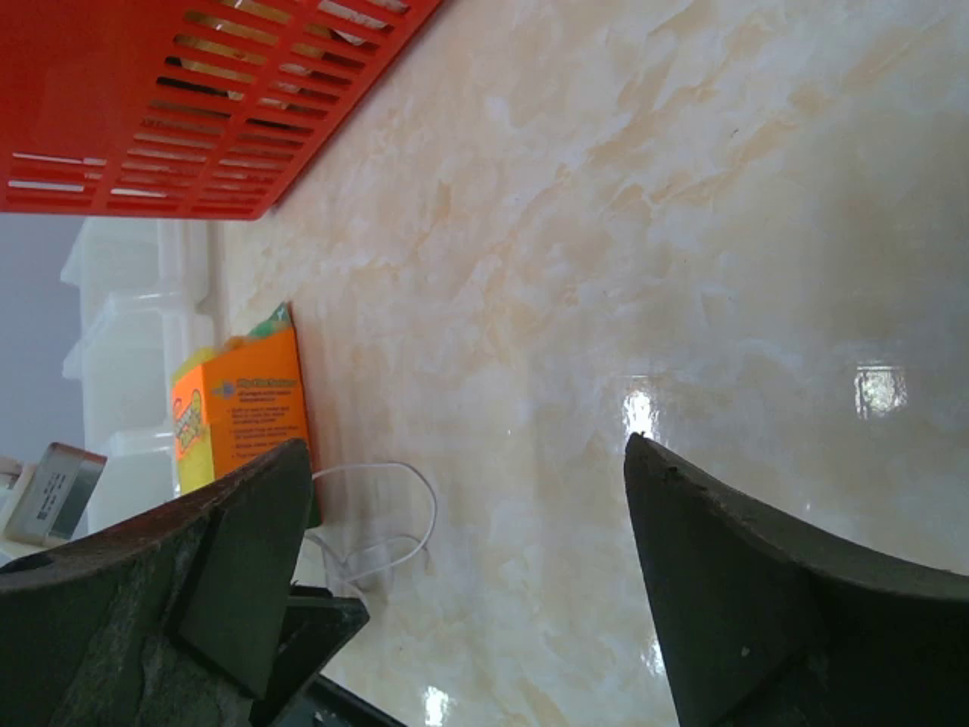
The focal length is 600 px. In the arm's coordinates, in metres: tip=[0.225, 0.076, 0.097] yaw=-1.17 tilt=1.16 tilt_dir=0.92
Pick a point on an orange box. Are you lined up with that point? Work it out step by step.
Orange box: at (236, 405)
Where the gripper would land if lowered vertically: (661, 435)
Gap right in the image ≈ -0.268 m
Gap up in the image ≈ 0.007 m
Image right, in the arm's axes = (cos(yaw), sin(yaw)) = (cos(-1.17), sin(-1.17)) = (0.390, -0.921)
Image up, in the arm's axes = (-sin(yaw), cos(yaw)) = (0.921, 0.390)
Move = gap right × image right + gap up × image up = -0.268 × (0.390, -0.921) + 0.007 × (0.921, 0.390) = (-0.098, 0.250) m
Target = tip + move = (0.225, 0.076) + (-0.098, 0.250) = (0.127, 0.326) m
Distance to move = √((-0.098)² + 0.250²) = 0.269 m
Lined up (within 0.02 m)? 0.269 ≥ 0.02, so no
